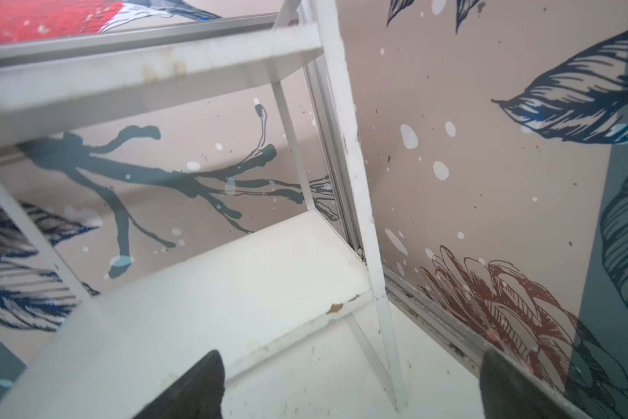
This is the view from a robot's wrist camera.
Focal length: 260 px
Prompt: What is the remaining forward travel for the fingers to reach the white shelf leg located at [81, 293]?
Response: 6.6 inches

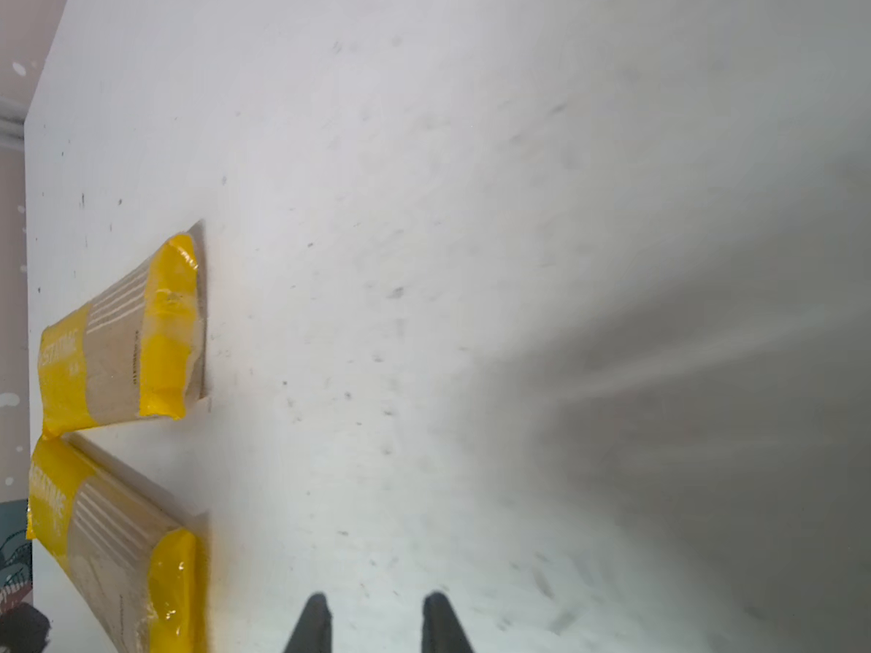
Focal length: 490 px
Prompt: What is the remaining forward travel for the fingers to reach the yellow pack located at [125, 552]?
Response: 5.0 inches

